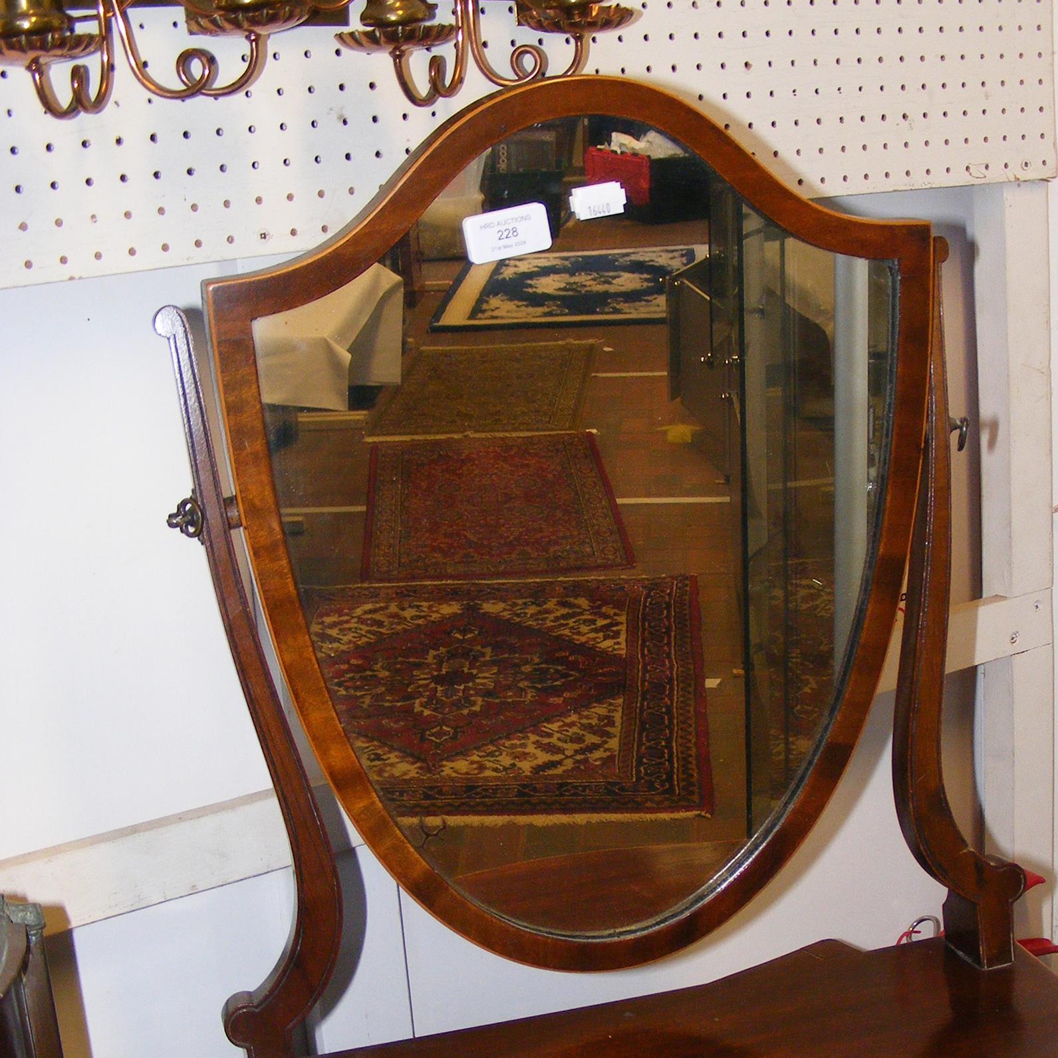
[request] Please work out how wide the shield-shaped mirror frame located at (274, 548) is. Roughly is fine.
[reply] 32 cm
[request] How far does the antique toilet mirror located at (615, 752) lie from the point of view of this shot? Roughly is fine.
[reply] 119 cm
[request] How wide is the mirror glass located at (587, 518) from the gripper's point of view? Roughly is fine.
[reply] 29 cm
[request] need distance the shield-shaped mirror frame located at (274, 548) to the mirror glass located at (587, 518)
Roughly is fine.
[reply] 16 cm
